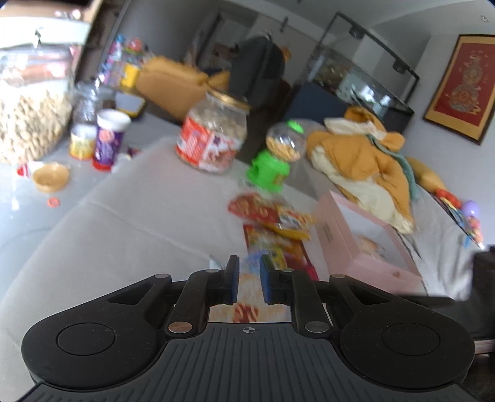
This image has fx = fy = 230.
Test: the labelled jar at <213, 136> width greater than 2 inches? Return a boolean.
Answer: true
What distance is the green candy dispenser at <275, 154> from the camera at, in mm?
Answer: 461 millimetres
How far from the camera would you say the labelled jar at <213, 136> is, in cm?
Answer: 38.0 centimetres
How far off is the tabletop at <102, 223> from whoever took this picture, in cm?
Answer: 21.3 centimetres
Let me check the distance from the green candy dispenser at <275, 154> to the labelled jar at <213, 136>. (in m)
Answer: 0.140 metres
